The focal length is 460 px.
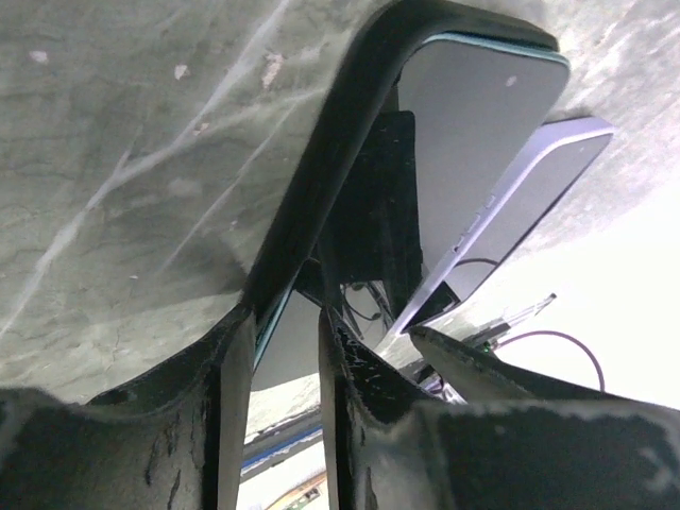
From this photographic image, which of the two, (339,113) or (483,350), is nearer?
(339,113)

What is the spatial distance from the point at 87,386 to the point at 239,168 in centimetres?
9.1

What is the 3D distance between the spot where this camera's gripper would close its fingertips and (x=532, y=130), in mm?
121

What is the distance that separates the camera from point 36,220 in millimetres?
85

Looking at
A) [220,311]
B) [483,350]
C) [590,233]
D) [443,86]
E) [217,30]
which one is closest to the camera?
[217,30]

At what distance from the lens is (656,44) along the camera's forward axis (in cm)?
21.2

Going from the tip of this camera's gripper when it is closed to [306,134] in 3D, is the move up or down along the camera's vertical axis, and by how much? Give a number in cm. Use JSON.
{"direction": "up", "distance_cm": 4.9}

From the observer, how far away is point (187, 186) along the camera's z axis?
0.104 metres

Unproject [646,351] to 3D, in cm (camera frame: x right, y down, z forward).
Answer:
(47.3, 14.9, 74.2)

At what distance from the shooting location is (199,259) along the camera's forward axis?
0.127 meters

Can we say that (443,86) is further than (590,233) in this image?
No

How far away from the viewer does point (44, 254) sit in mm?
93

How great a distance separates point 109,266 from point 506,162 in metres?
0.153

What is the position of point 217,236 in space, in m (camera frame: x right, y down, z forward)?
(-0.034, -0.005, 0.124)

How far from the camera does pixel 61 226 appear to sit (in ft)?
0.295

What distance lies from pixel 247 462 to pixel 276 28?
0.345m

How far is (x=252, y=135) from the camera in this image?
0.104 metres

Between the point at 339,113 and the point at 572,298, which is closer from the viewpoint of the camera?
the point at 339,113

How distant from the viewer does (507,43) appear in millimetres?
126

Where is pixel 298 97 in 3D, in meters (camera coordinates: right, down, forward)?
(-0.010, -0.036, 0.104)

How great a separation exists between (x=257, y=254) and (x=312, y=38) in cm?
6.9

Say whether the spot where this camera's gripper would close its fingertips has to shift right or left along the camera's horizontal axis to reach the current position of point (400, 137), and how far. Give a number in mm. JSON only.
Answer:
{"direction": "right", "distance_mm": 34}

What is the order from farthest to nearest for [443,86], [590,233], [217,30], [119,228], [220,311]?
1. [590,233]
2. [220,311]
3. [443,86]
4. [119,228]
5. [217,30]

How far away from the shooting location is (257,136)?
0.106m

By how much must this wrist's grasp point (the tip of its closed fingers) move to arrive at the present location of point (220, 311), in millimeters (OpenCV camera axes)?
(-24, 1, 9)

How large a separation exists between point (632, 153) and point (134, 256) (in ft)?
1.180
